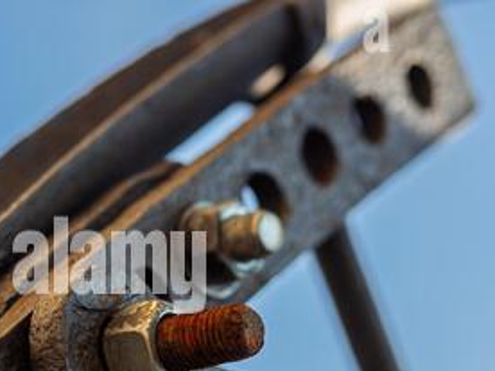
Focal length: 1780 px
Estimate the real-world distance between the hex nut at (138, 352) and the metal bolt shaft at (208, 337). In cm, please. Answer in JSON.

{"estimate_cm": 2.1}

Measure the rusty bolt at (174, 345) to pixel (124, 362), straight line. In cm, please. Answer in JSON.

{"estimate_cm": 1.5}

Compute the depth of the hex nut at (138, 352) in camera coordinates. In cm, please. Answer in JSON.

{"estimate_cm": 49.4}

distance camera the rusty bolt at (174, 345)
In cm, please. Answer in JSON.

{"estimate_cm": 49.3}

Which of pixel (124, 362) and pixel (293, 241) is the camera farther from? Answer in JSON.

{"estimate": "pixel (293, 241)"}

